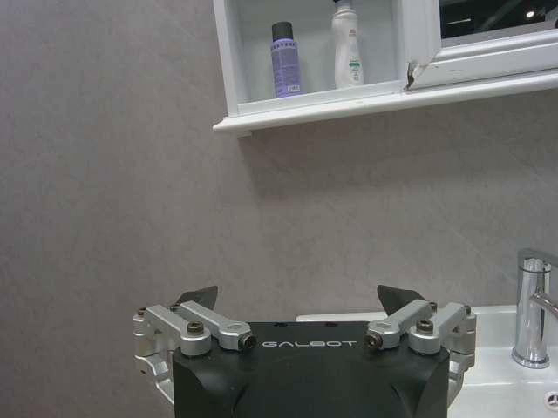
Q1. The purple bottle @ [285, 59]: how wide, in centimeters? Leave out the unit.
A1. 4.3

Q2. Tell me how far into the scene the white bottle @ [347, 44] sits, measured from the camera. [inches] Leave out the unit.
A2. 22.3

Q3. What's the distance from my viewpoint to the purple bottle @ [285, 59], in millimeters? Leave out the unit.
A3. 561

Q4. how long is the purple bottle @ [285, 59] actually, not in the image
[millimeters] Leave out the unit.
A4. 122

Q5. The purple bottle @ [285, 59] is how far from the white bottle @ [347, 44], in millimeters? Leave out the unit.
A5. 107

